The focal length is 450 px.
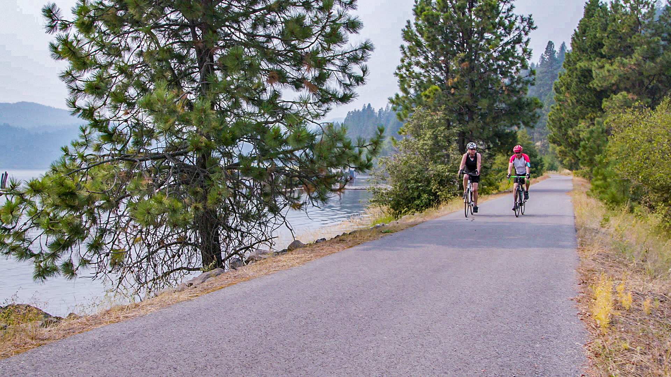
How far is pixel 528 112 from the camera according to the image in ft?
84.2

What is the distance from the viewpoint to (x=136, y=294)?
7.22 metres

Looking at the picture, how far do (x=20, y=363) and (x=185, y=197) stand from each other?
16.3 ft

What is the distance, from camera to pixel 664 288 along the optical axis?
5434mm

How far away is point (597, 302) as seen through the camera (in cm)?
466

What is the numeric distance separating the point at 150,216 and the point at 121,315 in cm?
252

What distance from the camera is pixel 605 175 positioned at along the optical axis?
16688mm

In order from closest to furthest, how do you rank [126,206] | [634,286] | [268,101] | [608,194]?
[634,286], [126,206], [268,101], [608,194]

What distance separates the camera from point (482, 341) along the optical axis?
3770 mm

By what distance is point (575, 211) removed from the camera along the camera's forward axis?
1472 centimetres

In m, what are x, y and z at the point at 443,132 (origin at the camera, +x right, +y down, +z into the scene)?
(5.29, -2.74, 21.88)

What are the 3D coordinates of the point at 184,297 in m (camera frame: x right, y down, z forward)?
(-1.75, 1.27, 5.15)

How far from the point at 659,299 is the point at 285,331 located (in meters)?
4.28

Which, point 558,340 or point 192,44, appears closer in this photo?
point 558,340

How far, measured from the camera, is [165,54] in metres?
9.17

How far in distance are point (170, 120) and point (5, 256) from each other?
332 centimetres

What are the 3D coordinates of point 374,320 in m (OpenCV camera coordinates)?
(0.38, 1.28, 4.31)

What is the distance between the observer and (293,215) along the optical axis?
27.5 metres

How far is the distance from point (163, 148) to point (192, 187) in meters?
1.10

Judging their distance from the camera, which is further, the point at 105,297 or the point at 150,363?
the point at 105,297

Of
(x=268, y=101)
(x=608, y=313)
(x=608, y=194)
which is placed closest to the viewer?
(x=608, y=313)

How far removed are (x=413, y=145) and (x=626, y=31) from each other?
1607 centimetres

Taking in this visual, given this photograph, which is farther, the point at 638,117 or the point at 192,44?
the point at 638,117
